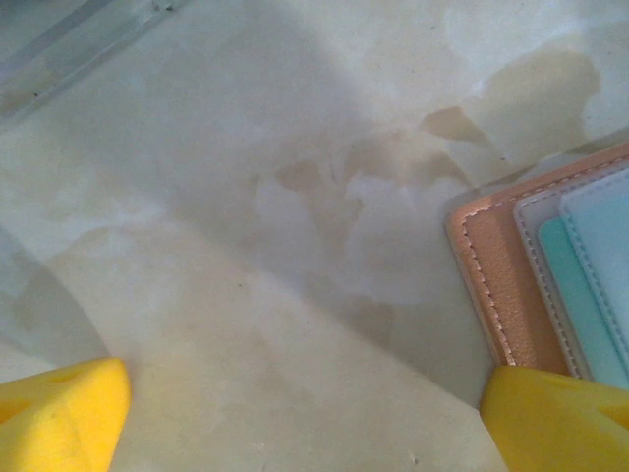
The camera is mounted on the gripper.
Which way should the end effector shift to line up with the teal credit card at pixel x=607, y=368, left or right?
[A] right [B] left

[A]

